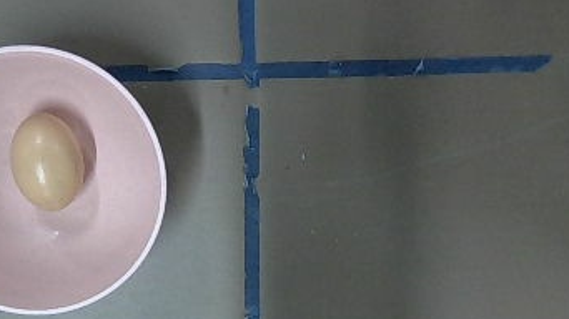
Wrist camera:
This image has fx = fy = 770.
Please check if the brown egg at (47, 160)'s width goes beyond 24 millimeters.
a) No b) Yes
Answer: b) Yes
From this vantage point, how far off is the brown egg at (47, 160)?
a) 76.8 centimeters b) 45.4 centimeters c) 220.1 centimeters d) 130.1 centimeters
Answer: b) 45.4 centimeters
